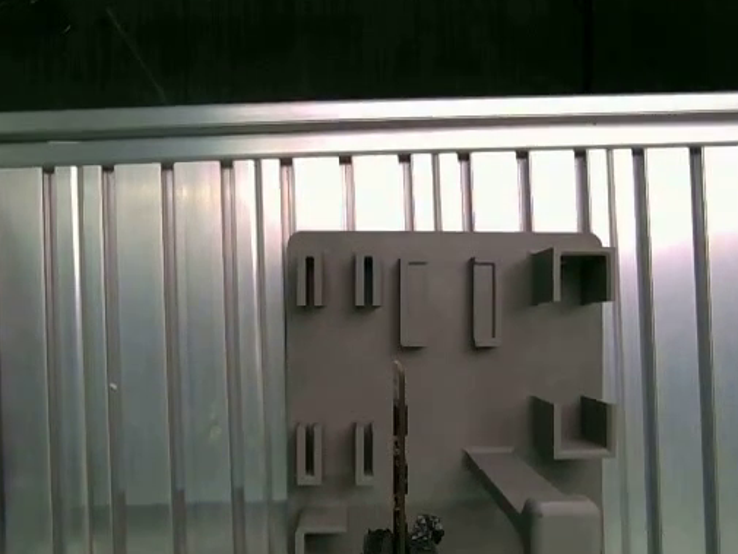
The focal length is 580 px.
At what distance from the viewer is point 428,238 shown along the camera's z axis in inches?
14.93

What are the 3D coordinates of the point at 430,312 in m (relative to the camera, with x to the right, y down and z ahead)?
(0.040, 0.023, 0.376)

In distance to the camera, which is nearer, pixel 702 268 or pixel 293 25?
pixel 702 268

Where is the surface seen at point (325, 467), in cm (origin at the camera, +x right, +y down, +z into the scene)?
(-2.8, 12.3, 36.7)

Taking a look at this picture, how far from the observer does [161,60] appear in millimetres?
1195

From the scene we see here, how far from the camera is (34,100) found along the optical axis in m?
1.180

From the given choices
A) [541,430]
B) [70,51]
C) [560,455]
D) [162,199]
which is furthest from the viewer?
[70,51]

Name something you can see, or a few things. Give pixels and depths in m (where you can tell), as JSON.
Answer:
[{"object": "fixture plate", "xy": [509, 380], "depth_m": 0.375}, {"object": "ram", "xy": [398, 436]}]

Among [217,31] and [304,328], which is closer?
[304,328]

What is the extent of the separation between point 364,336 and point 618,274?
0.578ft

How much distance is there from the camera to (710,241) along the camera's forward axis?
15.45 inches

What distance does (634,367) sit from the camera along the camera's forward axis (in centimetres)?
38.5

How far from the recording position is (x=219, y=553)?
36.8 cm

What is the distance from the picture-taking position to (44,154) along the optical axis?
15.07 inches

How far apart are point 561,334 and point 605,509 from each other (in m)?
0.122

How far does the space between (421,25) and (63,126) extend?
0.983 metres

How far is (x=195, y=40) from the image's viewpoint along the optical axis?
1.200m

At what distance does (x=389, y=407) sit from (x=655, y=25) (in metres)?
1.203
